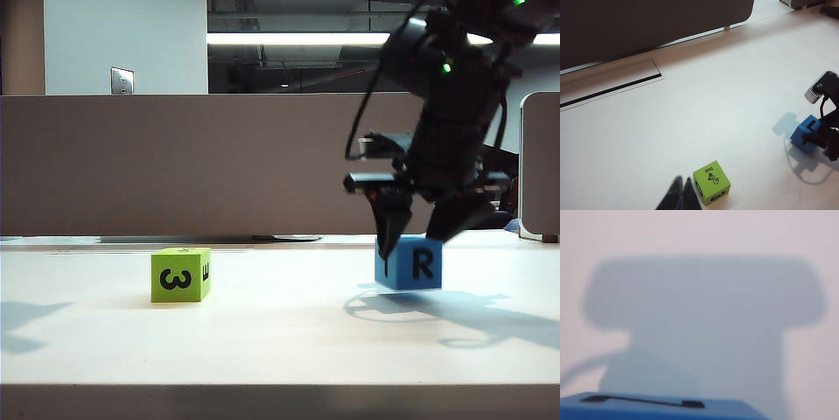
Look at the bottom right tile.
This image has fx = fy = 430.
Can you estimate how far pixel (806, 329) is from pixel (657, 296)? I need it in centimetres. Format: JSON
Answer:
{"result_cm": 5.3}
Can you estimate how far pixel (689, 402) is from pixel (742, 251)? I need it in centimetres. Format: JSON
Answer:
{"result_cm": 5.6}
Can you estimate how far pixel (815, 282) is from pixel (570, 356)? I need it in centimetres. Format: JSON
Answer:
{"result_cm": 8.8}
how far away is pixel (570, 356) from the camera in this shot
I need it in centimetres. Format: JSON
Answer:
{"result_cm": 14.7}
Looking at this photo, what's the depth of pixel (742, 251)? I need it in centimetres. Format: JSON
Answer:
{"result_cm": 15.2}
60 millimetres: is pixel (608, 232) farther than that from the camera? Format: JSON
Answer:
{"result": true}
